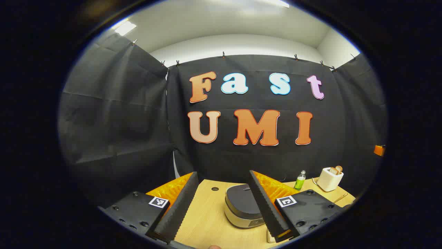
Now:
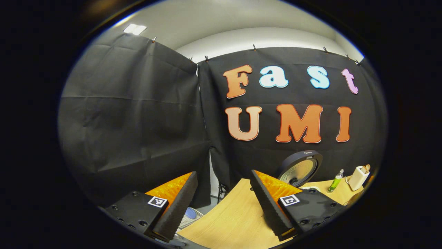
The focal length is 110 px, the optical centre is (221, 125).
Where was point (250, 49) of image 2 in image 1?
[219, 56]
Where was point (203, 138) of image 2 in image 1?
[167, 140]
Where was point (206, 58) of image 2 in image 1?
[177, 62]
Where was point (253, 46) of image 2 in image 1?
[223, 53]
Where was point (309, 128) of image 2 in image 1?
[266, 132]
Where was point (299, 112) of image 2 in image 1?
[256, 117]
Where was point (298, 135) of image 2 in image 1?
[255, 138]
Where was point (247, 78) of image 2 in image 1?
[210, 84]
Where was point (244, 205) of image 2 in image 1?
[204, 204]
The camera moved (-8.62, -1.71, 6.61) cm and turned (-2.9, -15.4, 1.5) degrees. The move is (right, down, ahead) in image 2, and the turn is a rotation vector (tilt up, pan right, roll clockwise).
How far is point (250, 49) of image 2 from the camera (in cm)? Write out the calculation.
Same point in image 1: (219, 56)
Lens distortion: too large to triangulate
Depth ≈ 81.1 cm
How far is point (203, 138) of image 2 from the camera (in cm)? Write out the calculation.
Same point in image 1: (167, 140)
Lens distortion: too large to triangulate
Depth ≈ 107.3 cm
